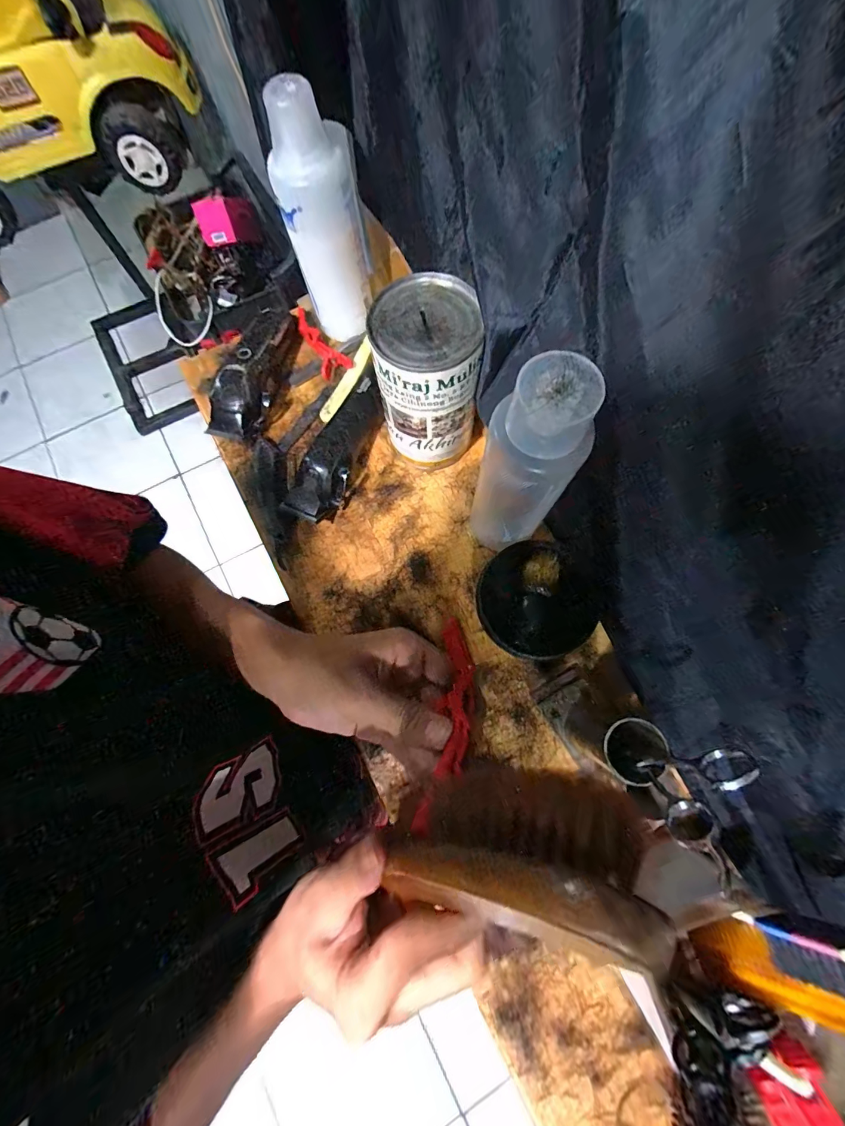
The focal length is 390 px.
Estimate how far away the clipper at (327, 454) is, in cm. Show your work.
Opposite edges: (373, 369), (306, 521)
Real size ≈ 16.6 cm
Apparent size = sqrt((373 - 306)^2 + (521 - 369)^2) = 166 px
Depth = focal length * real size / apparent size = 390 * 16.6 / 166 = 39.0 cm
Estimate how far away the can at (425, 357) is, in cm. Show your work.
Opposite edges: (410, 273), (450, 463)
Real size ≈ 17.2 cm
Apparent size = sqrt((450 - 410)^2 + (463 - 273)^2) = 194 px
Depth = focal length * real size / apparent size = 390 * 17.2 / 194 = 34.6 cm
